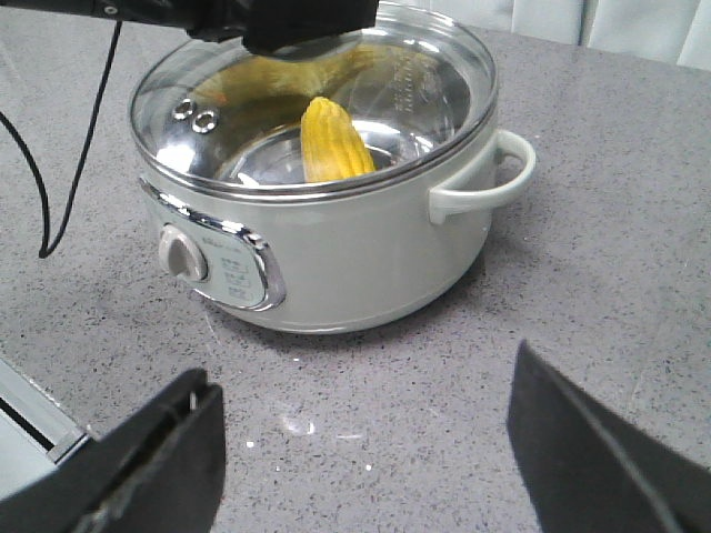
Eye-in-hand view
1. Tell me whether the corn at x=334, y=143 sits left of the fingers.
Yes
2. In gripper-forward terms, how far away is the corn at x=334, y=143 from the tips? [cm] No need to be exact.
29 cm
